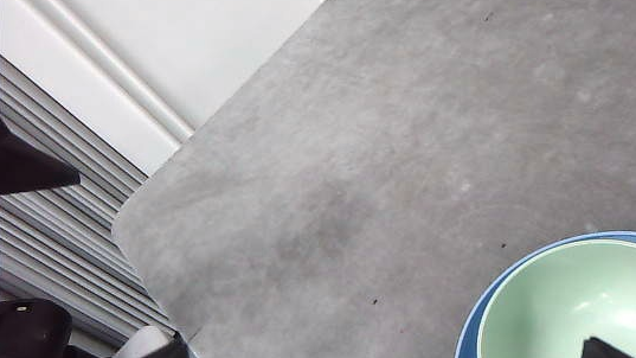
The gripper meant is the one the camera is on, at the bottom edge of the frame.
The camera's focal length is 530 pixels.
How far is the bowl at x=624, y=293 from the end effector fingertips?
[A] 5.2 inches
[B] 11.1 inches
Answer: [B] 11.1 inches
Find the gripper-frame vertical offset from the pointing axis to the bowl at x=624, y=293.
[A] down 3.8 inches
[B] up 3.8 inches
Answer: [A] down 3.8 inches
